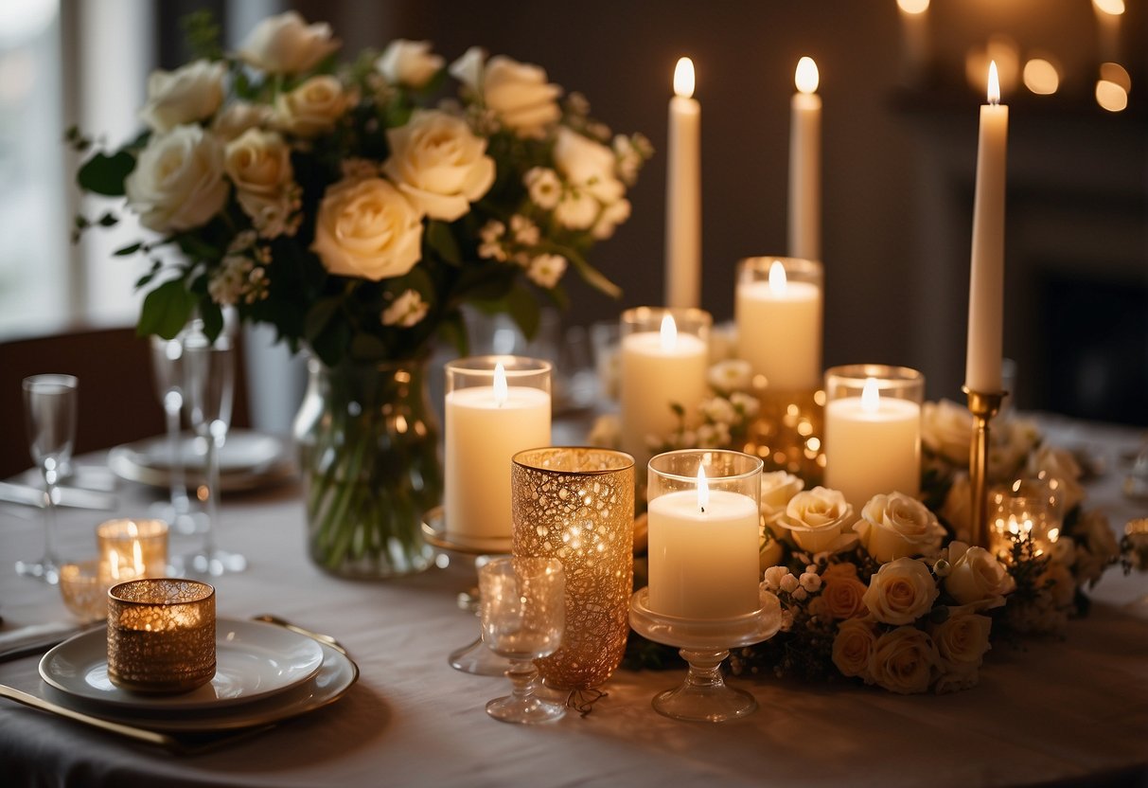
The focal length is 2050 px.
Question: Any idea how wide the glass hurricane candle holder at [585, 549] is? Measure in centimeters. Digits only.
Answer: 8.5

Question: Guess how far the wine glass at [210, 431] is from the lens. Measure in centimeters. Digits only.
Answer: 187.8

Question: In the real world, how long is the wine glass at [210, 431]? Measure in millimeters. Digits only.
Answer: 227

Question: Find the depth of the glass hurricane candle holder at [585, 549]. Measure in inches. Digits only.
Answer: 58.3

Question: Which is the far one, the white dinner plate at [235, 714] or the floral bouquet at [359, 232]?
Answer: floral bouquet

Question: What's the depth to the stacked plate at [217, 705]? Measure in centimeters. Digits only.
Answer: 143.8

